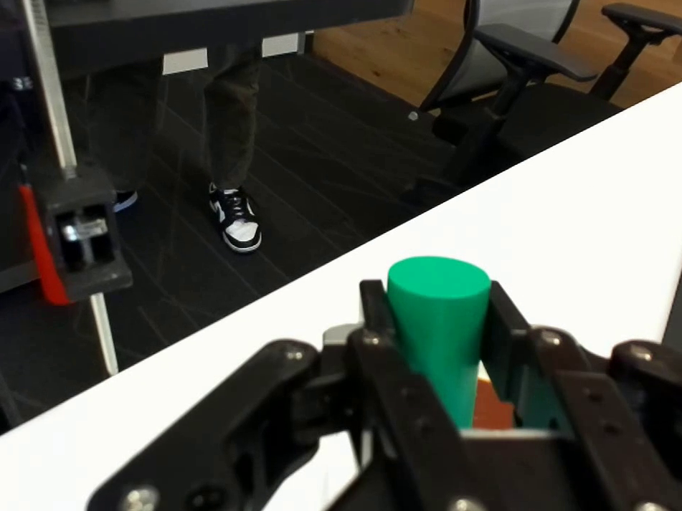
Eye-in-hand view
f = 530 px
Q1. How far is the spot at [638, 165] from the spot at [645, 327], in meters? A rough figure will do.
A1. 0.23 meters.

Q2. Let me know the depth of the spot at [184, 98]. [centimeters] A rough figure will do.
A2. 219 centimeters.

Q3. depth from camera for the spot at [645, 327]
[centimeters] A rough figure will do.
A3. 32 centimeters.

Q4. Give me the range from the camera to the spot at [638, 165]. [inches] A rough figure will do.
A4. 19 inches.

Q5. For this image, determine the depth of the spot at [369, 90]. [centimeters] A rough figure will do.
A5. 255 centimeters.

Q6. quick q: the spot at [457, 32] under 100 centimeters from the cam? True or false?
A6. False.

